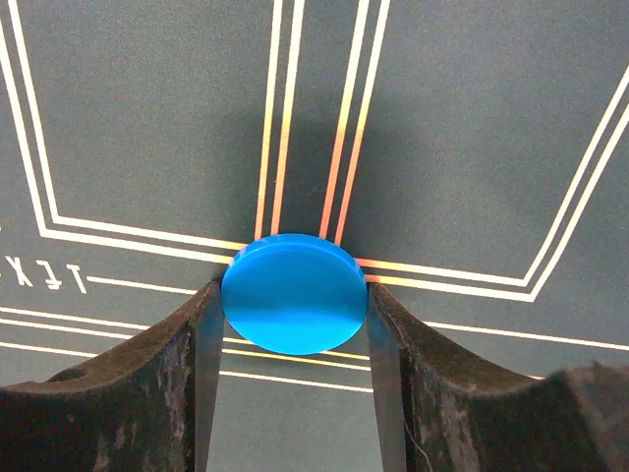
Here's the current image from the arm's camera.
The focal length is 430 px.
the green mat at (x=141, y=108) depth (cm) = 11.9
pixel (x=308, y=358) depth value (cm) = 16.8
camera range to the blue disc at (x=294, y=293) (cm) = 14.1
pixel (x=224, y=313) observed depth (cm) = 13.1
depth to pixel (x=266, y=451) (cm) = 20.2
